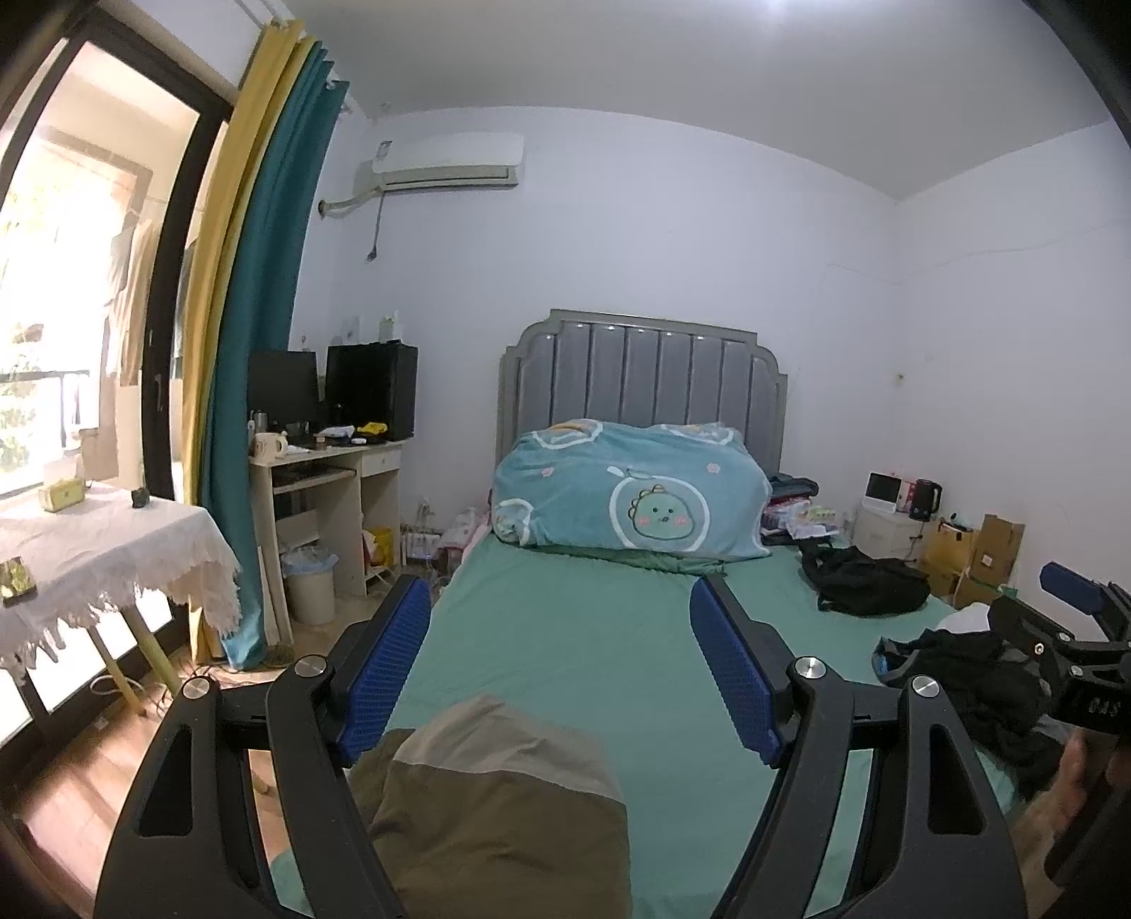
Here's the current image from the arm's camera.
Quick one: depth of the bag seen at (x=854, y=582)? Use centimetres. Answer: about 92.1 centimetres
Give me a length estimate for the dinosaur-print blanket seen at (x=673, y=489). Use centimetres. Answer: about 100.8 centimetres
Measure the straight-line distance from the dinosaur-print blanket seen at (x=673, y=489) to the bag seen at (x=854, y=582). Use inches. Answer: about 25.1 inches
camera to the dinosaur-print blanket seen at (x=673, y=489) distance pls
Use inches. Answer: about 53.1 inches
